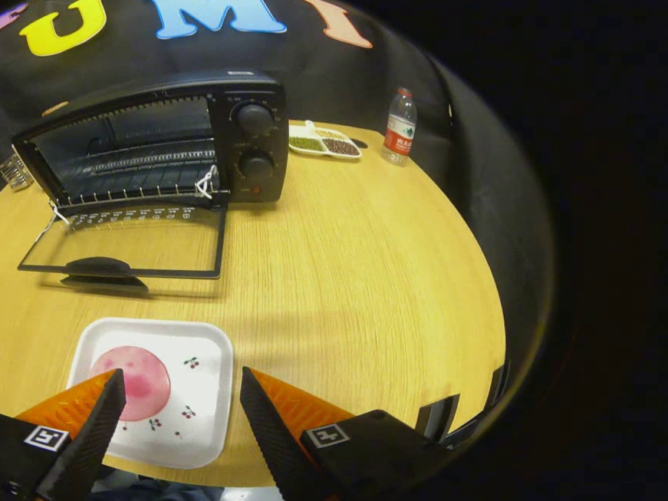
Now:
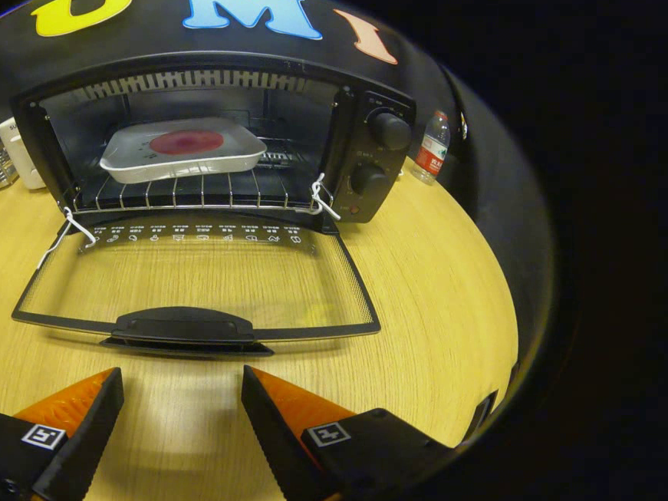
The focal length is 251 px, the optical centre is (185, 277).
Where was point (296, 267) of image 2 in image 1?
[200, 237]
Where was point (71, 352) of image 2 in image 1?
[50, 294]
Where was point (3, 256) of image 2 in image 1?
[21, 239]
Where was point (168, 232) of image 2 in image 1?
[122, 216]
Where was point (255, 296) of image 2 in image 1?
[163, 257]
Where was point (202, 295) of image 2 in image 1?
[129, 256]
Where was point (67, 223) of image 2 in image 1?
[54, 214]
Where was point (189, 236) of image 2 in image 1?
[133, 218]
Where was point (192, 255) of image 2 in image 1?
[133, 231]
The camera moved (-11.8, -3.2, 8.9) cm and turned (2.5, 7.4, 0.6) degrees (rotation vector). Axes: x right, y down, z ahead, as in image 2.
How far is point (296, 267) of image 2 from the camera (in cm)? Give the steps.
Same point in image 1: (200, 237)
Lens distortion: too large to triangulate
Depth by eye ≈ 20.2 cm
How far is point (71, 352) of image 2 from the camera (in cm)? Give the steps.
Same point in image 1: (50, 294)
Lens distortion: too large to triangulate
Depth by eye ≈ 17.8 cm
